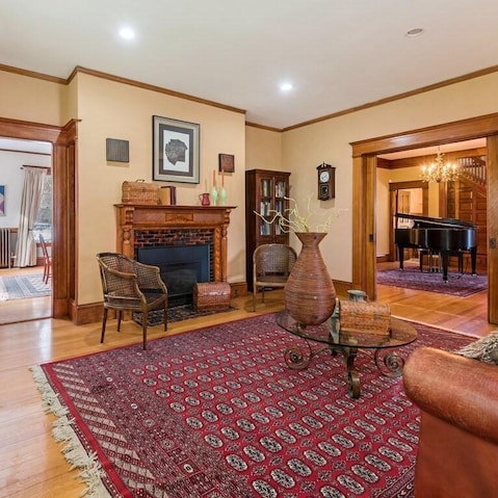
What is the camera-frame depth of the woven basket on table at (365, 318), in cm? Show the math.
Opposite edges: (339, 316), (391, 319)
True size parallel to the image plane ~ 36.9 cm
Size in pixels = sqrt((391 - 339)**2 + (319 - 316)**2) = 52 px
Focal length ~ 340 px
Depth = focal length * true size / size in pixels = 340 * 36.9 / 52 = 241.3 cm
